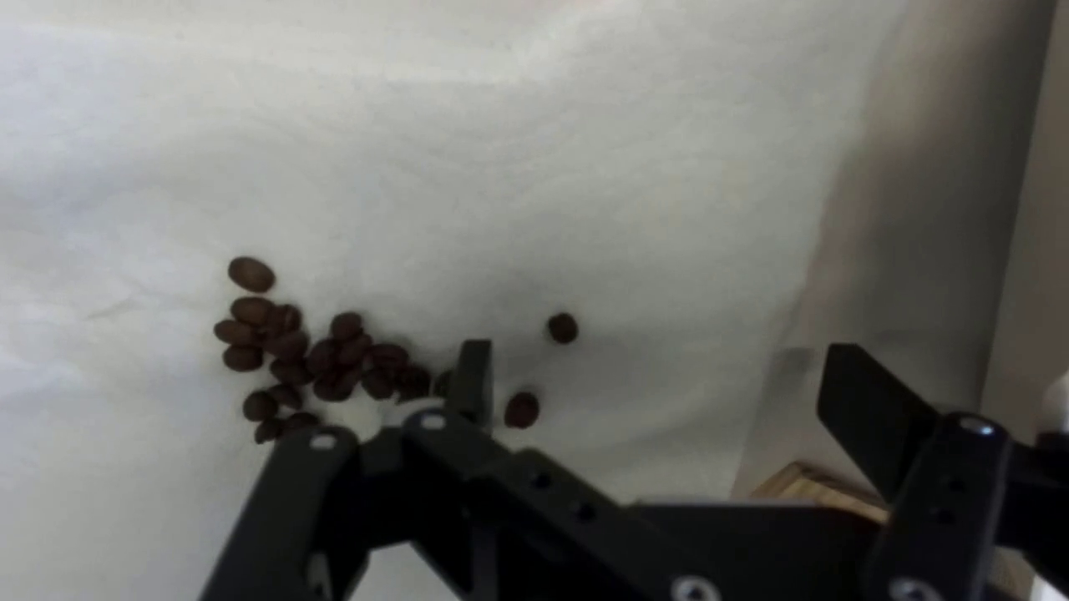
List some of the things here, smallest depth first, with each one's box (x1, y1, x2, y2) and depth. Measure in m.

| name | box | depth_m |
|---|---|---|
| brown coffee bean | [228, 256, 276, 293] | 0.148 |
| brown coffee bean | [231, 296, 275, 327] | 0.152 |
| brown coffee bean | [265, 304, 302, 338] | 0.152 |
| brown coffee bean | [214, 320, 261, 346] | 0.153 |
| brown coffee bean | [263, 331, 309, 362] | 0.155 |
| brown coffee bean | [330, 312, 363, 341] | 0.155 |
| brown coffee bean | [337, 334, 373, 366] | 0.156 |
| brown coffee bean | [306, 338, 339, 376] | 0.156 |
| brown coffee bean | [222, 346, 263, 372] | 0.157 |
| brown coffee bean | [269, 360, 313, 386] | 0.159 |
| brown coffee bean | [368, 343, 408, 370] | 0.160 |
| brown coffee bean | [547, 313, 579, 344] | 0.162 |
| brown coffee bean | [266, 384, 303, 410] | 0.162 |
| brown coffee bean | [362, 369, 394, 400] | 0.162 |
| brown coffee bean | [242, 391, 278, 422] | 0.163 |
| brown coffee bean | [394, 365, 432, 402] | 0.164 |
| brown coffee bean | [254, 417, 284, 444] | 0.166 |
| brown coffee bean | [504, 392, 540, 429] | 0.169 |

